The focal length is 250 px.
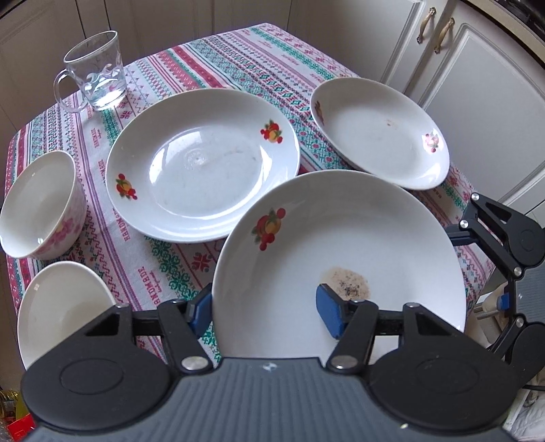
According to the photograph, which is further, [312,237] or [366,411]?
[312,237]

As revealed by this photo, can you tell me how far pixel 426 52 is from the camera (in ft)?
1.716

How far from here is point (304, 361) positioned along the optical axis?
2.43 inches

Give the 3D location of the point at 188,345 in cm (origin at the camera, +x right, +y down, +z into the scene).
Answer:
(-2.5, 3.5, 6.8)

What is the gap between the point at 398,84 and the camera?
685mm

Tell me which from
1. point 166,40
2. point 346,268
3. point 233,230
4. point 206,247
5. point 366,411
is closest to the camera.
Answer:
point 366,411

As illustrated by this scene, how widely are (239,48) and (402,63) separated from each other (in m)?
0.601

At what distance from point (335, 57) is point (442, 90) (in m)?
0.461

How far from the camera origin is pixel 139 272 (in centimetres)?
19.4

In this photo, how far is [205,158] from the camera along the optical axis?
0.245m

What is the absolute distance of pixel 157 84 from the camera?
0.964 feet

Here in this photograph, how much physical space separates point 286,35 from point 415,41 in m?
0.483

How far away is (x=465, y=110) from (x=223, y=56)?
0.706 meters

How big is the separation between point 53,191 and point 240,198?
0.201 metres

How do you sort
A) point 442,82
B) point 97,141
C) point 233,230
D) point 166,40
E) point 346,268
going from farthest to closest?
point 166,40 > point 442,82 > point 97,141 > point 346,268 > point 233,230

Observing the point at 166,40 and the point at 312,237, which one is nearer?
the point at 312,237

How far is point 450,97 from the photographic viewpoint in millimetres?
559

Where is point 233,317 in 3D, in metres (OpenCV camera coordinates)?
(-0.021, 0.051, 0.138)

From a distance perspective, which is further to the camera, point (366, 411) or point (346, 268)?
point (346, 268)

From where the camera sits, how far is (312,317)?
0.152 metres

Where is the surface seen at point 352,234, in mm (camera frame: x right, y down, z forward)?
(58, 4, 172)

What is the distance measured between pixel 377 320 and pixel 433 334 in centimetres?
2.4

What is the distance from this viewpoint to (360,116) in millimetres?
296
